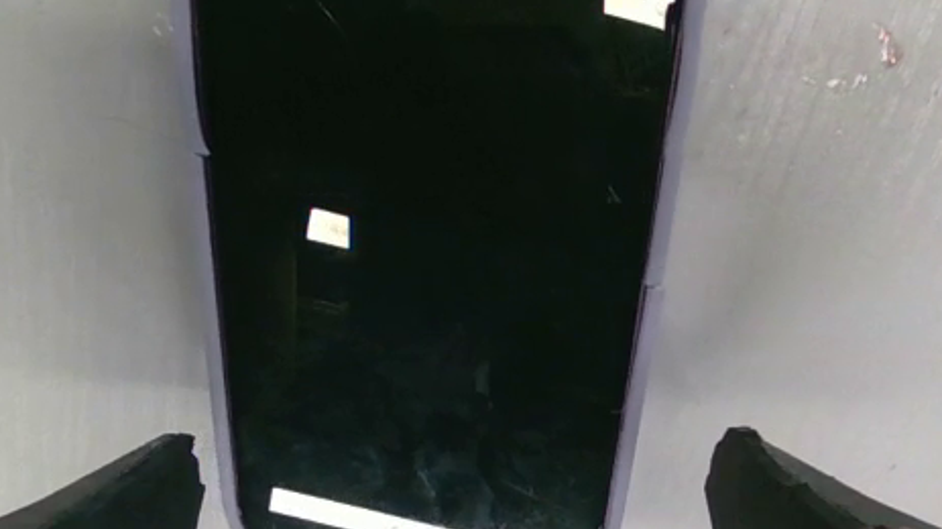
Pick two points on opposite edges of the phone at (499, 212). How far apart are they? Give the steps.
Physical span ≈ 7.7 cm
Endpoints: (206, 212), (668, 212)
Span in the image = 668 − 206 = 462 px
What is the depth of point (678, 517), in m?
0.18
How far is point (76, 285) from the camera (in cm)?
16.2
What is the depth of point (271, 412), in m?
0.16
